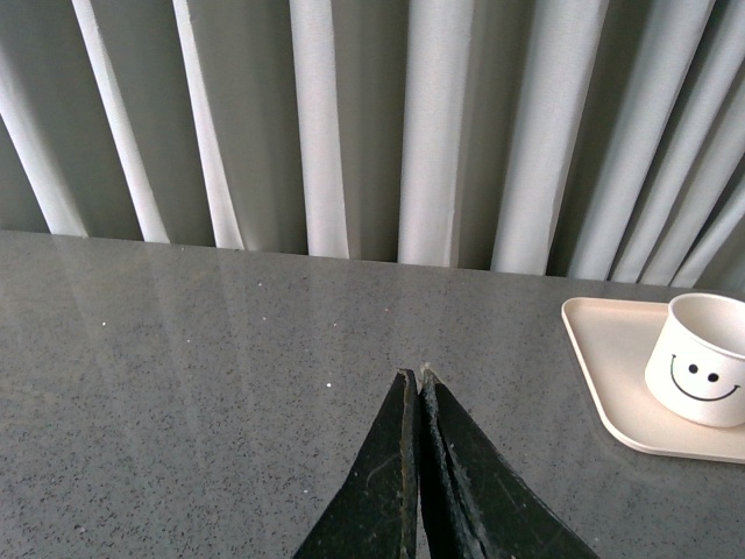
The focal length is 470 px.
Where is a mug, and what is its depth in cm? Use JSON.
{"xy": [699, 360], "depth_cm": 37.6}
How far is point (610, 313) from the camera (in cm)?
55.3
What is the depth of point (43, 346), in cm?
48.6
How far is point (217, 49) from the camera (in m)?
0.51
